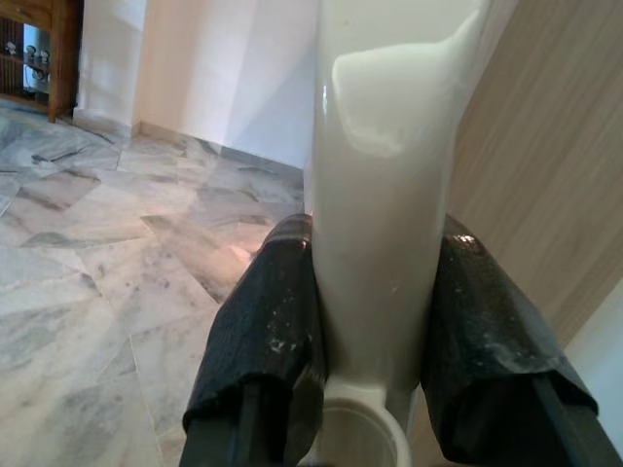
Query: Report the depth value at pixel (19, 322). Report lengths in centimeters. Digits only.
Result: 104
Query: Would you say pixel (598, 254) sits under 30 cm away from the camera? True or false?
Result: false
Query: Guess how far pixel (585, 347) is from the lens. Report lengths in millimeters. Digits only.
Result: 854
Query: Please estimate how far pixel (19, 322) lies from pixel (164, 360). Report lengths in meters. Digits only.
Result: 0.38
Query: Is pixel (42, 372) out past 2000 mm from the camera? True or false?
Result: false
